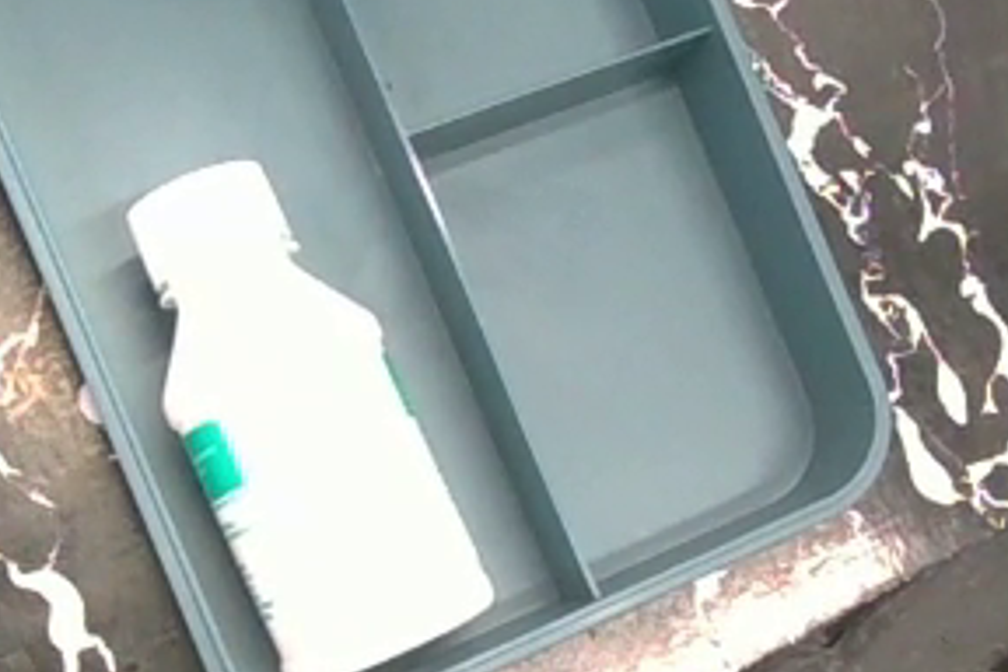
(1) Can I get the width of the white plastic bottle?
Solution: 4.2 cm.
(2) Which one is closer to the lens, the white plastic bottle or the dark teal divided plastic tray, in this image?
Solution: The white plastic bottle.
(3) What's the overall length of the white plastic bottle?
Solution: 10.0 cm.
